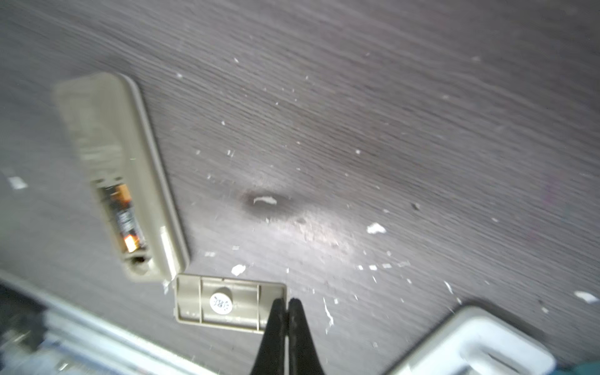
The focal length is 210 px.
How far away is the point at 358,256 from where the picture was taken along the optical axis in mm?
146

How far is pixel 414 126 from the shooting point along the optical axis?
0.117 m

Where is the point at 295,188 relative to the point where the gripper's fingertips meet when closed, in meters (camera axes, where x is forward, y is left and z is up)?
(0.044, -0.007, 0.051)

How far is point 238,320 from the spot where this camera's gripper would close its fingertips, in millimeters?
24

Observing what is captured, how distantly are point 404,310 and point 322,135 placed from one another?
0.133m

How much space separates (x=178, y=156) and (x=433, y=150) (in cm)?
15.8

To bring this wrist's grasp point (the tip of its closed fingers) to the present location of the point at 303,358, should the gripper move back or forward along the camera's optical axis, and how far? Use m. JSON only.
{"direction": "back", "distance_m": 0.033}

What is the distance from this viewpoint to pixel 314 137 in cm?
12.6

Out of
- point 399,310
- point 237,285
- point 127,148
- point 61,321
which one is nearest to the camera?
point 237,285

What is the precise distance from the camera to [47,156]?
6.22 inches

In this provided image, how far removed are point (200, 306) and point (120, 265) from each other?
0.127 metres

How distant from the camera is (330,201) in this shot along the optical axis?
0.449ft

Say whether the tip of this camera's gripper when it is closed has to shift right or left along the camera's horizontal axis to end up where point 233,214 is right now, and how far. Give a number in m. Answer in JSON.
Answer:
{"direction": "left", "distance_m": 0.037}

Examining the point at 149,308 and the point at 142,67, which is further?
the point at 149,308

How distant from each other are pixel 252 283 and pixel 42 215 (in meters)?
0.205

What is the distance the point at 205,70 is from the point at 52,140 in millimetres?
130

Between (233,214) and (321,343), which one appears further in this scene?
(321,343)

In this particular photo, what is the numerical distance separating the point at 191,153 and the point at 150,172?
27mm

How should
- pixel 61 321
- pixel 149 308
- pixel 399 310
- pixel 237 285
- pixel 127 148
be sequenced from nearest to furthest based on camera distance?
pixel 237 285
pixel 127 148
pixel 399 310
pixel 149 308
pixel 61 321

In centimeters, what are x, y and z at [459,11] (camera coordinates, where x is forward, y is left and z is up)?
(10.0, -8.3, 8.0)

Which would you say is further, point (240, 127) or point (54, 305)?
point (54, 305)

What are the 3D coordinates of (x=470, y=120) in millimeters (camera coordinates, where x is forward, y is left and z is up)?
(113, -99, 35)

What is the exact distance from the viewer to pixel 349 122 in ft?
0.398

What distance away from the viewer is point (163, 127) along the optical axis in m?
0.138

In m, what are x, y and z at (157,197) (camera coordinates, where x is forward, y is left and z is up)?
(0.139, 0.085, -0.005)

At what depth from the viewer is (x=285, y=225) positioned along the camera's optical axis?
14.7cm

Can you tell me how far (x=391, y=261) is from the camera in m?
0.144
